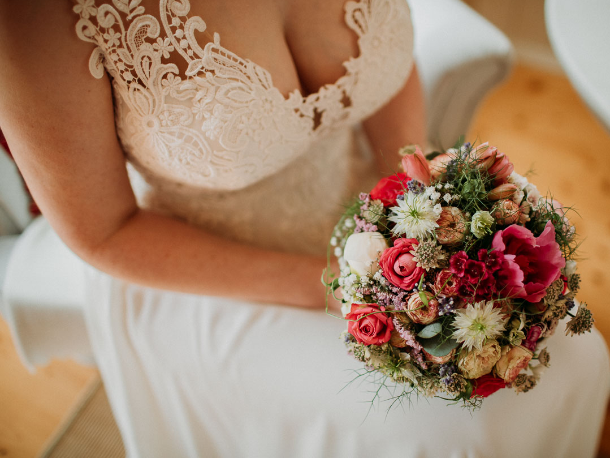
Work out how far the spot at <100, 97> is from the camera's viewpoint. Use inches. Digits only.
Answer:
20.5
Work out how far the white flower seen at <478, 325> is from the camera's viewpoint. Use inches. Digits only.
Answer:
17.4
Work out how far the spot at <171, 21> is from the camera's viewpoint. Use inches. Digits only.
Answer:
20.0
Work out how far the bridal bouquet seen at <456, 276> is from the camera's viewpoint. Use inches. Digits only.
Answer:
17.5
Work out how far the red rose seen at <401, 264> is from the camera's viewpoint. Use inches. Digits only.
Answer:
17.8
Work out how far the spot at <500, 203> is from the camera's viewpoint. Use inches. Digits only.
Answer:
18.3
